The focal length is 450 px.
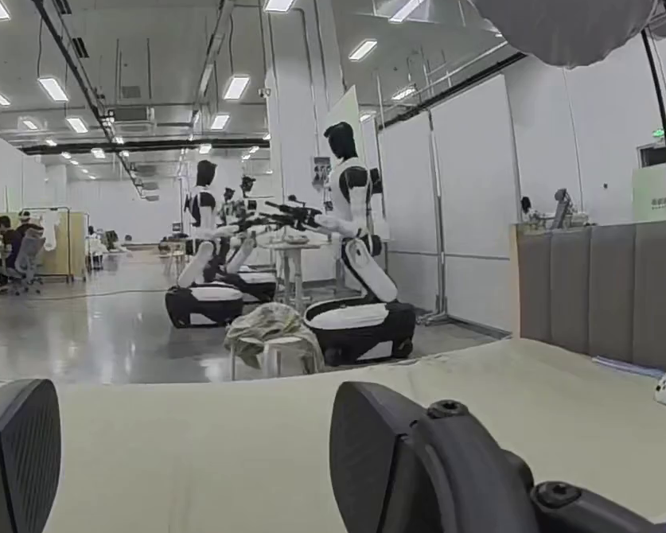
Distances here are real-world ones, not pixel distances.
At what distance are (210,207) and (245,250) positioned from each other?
57.73 inches

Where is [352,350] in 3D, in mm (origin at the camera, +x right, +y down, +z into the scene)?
(138, 525, 2864)

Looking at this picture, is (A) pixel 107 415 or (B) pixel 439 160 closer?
(A) pixel 107 415

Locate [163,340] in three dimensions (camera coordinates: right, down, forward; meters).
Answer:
(-1.406, 0.661, 3.654)

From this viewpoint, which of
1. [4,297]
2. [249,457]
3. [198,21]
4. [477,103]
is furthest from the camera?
[198,21]

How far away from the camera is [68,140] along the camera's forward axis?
24.053ft

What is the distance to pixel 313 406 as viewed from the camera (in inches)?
41.14

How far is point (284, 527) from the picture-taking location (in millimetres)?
569

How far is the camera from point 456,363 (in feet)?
4.34

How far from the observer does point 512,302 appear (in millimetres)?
1554

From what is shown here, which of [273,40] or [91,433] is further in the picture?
[273,40]

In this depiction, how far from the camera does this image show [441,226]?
12.814 ft

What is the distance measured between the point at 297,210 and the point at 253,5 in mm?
5860

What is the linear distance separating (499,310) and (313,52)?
505.0cm

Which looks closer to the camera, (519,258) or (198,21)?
(519,258)

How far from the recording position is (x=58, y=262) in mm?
6902

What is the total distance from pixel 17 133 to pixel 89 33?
252.3cm

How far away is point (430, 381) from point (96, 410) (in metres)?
0.83

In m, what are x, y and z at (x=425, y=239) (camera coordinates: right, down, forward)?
(0.849, -0.223, 4.150)

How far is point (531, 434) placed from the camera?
808 millimetres

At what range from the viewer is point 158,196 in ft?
26.16

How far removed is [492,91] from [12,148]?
8077 millimetres

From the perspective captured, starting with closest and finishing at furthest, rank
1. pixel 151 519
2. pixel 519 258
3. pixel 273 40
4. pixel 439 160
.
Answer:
pixel 151 519 → pixel 519 258 → pixel 439 160 → pixel 273 40
